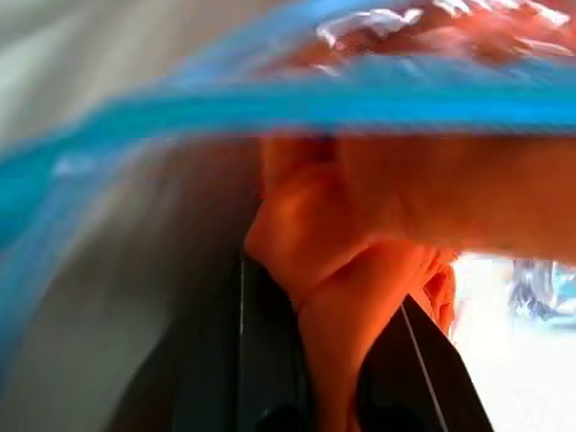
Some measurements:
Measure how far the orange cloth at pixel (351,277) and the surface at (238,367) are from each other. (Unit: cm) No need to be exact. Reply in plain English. A string stretched from the orange cloth at pixel (351,277) to the surface at (238,367) would measure 2 cm.
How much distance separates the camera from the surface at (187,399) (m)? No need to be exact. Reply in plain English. The surface at (187,399) has a depth from the camera of 0.06 m.
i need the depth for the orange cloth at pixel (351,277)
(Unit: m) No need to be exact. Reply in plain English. The orange cloth at pixel (351,277) sits 0.07 m from the camera.
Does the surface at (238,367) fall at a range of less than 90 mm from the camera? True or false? true
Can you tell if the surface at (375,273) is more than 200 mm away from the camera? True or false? false
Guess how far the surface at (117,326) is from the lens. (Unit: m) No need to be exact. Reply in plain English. The camera sees the surface at (117,326) at a depth of 0.08 m.
